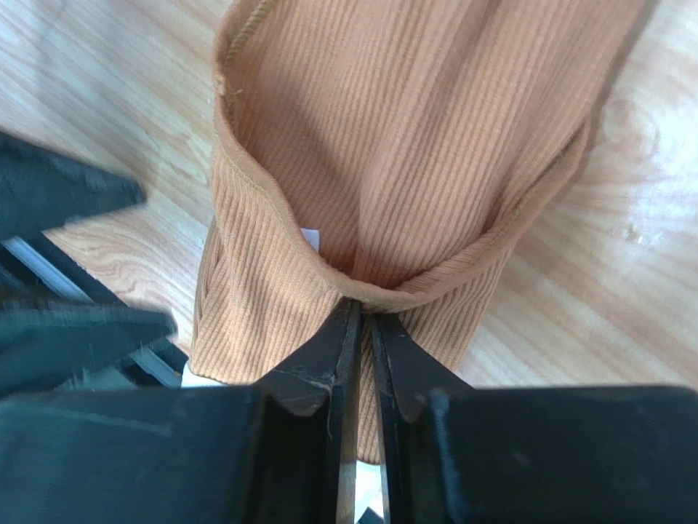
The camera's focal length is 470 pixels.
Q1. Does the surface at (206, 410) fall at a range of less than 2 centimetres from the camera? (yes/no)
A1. No.

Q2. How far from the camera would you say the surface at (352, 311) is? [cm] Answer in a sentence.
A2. The depth of the surface at (352, 311) is 13.0 centimetres.

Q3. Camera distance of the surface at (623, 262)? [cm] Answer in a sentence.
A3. The surface at (623, 262) sits 11.7 centimetres from the camera.

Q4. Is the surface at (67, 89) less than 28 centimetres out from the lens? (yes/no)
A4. Yes.

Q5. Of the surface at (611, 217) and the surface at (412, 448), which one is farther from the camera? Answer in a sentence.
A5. When the surface at (412, 448) and the surface at (611, 217) are compared by camera distance, the farther is the surface at (611, 217).

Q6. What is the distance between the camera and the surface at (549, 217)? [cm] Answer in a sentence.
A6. As far as I can tell, the surface at (549, 217) is 12.2 centimetres from the camera.

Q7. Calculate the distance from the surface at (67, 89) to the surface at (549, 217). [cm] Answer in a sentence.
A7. The Euclidean distance from the surface at (67, 89) to the surface at (549, 217) measures 18.5 centimetres.

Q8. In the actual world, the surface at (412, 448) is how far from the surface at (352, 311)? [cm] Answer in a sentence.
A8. A string stretched from the surface at (412, 448) to the surface at (352, 311) would measure 8.2 centimetres.

